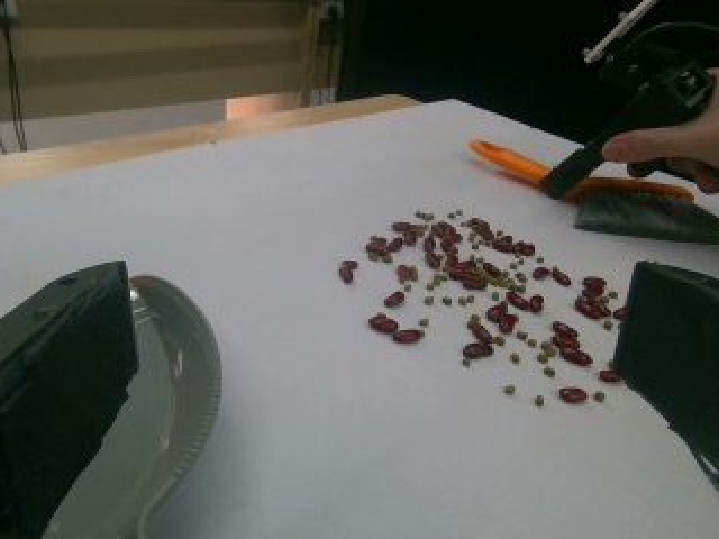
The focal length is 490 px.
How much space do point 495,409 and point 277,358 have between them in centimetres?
10.8

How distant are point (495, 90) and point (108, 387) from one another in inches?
45.77

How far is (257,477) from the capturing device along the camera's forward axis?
18.7 cm

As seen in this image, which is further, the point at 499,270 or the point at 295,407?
the point at 499,270

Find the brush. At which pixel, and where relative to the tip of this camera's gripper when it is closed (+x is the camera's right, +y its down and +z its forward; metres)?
(610, 196), offset (0.221, -0.067, 0.340)

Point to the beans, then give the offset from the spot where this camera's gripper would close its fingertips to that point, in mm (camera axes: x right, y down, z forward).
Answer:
(495, 313), offset (78, 24, 184)

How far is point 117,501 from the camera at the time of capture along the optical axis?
165 mm

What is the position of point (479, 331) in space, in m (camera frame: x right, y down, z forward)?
(0.066, 0.035, 0.278)

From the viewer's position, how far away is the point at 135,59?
1.393 metres

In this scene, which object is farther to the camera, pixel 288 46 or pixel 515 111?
pixel 288 46

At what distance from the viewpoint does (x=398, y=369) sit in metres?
0.248

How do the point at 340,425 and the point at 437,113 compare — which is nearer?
the point at 340,425

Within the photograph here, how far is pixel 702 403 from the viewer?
3.14 inches

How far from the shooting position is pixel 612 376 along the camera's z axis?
0.869 ft

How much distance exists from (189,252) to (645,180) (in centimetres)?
41.7

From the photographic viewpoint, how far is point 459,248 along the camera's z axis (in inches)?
14.13

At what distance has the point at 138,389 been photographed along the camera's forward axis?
0.672 ft

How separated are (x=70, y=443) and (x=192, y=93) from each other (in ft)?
5.541

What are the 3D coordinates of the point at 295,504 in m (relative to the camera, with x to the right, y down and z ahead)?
(-0.024, 0.088, 0.181)
